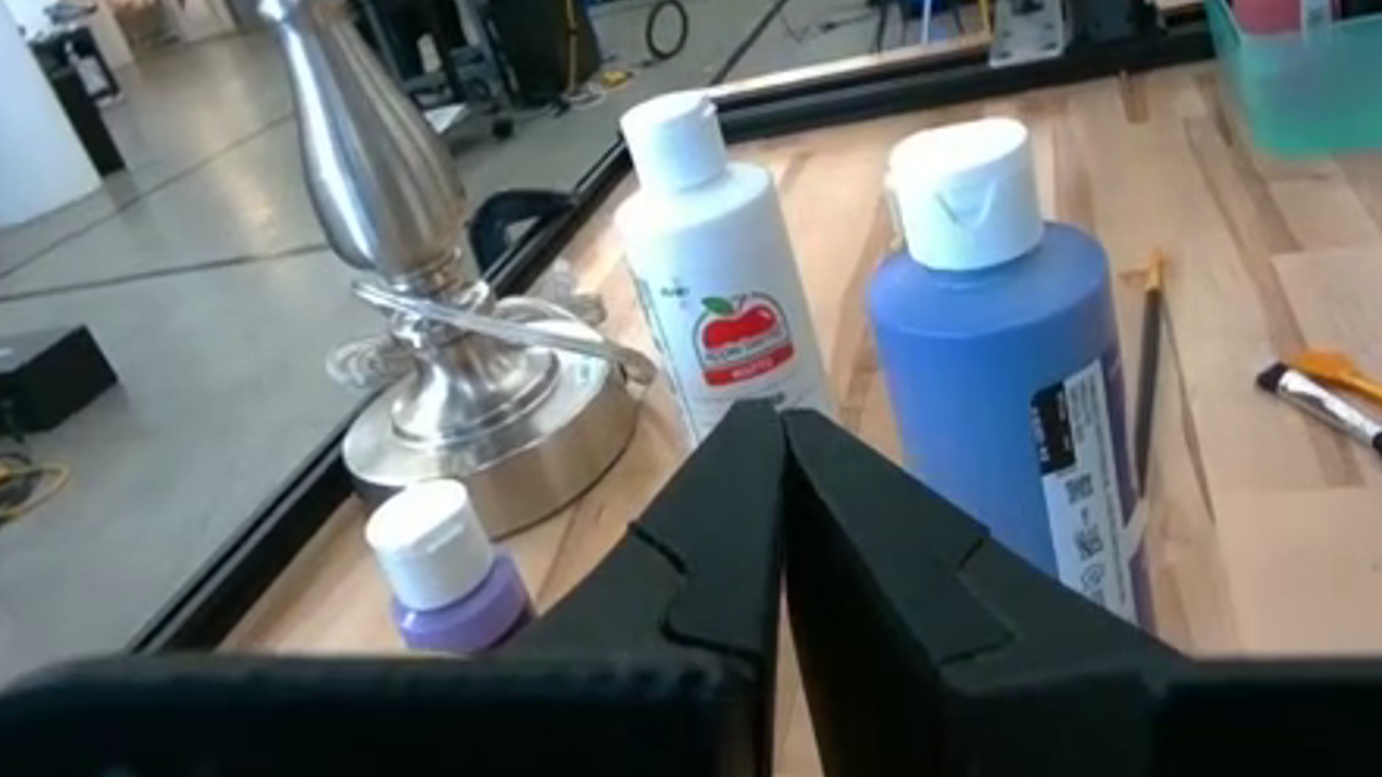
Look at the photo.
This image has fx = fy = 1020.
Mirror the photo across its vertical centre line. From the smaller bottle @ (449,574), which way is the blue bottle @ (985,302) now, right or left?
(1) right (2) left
(2)
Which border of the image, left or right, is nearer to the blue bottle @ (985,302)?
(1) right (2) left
(1)
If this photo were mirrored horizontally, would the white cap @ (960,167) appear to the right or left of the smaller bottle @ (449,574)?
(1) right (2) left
(2)
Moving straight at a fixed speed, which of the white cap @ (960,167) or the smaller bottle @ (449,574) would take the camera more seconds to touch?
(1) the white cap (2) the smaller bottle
(2)
